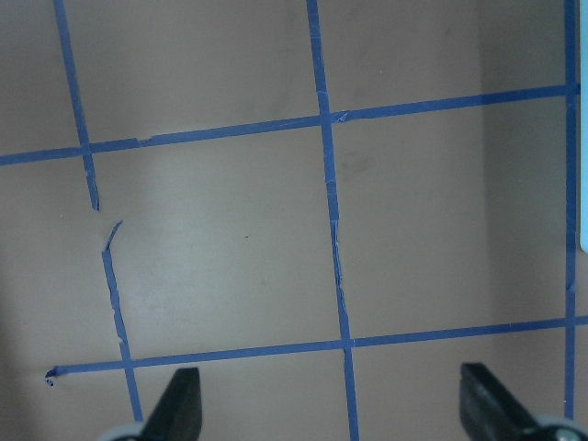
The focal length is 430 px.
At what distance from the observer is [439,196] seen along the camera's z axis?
0.431m

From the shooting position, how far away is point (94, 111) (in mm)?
424

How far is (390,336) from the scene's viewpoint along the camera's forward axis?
464 millimetres

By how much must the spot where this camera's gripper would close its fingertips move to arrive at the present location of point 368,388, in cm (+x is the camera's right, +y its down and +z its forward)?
(7.0, 12.8, 31.6)

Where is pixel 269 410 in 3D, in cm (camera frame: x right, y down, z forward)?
(-2.9, 21.5, 48.6)

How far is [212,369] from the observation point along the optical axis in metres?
0.477

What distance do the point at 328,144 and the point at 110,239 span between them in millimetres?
248

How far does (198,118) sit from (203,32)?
0.080m

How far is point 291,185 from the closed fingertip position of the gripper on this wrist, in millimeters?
290

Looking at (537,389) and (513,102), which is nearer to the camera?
(513,102)

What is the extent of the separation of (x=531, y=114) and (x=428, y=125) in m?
0.099

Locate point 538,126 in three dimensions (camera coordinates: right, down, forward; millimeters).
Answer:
(237, -93, 414)

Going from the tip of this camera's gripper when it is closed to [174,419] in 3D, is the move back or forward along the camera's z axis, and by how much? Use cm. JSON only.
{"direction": "back", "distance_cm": 4.5}

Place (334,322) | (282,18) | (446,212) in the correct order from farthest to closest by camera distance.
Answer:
(334,322)
(446,212)
(282,18)

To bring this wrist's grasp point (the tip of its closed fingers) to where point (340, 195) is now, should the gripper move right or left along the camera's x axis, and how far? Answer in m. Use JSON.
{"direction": "right", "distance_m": 0.034}

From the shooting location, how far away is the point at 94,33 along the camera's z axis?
16.09 inches

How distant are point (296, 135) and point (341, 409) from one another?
308 millimetres

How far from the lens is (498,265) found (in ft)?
1.455

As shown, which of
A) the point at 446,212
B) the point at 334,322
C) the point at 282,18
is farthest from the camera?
the point at 334,322

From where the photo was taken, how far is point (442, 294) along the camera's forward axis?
0.452m

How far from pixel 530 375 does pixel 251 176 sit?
1.224 feet

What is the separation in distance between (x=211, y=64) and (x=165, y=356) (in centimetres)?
31.4

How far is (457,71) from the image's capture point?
406mm

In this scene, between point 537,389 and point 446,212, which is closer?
point 446,212

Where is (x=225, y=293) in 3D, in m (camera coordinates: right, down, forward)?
(-0.075, 0.077, 0.459)

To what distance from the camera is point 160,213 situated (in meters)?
0.443

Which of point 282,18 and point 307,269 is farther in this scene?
point 307,269
